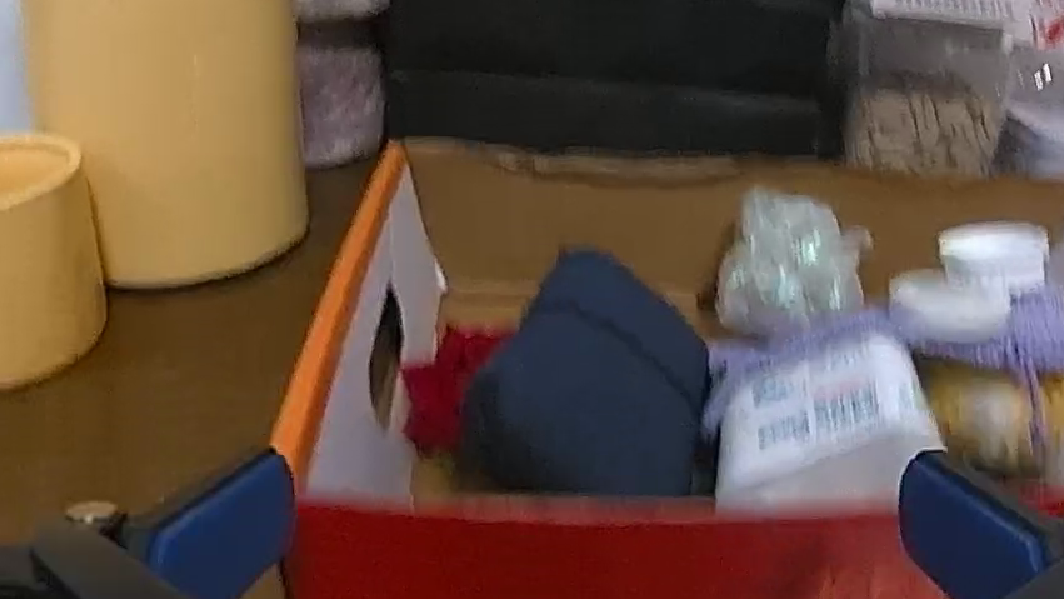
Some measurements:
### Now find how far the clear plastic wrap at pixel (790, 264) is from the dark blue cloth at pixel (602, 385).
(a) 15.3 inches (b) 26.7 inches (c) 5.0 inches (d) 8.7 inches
c

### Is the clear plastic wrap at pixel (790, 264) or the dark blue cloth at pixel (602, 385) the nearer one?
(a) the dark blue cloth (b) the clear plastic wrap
a

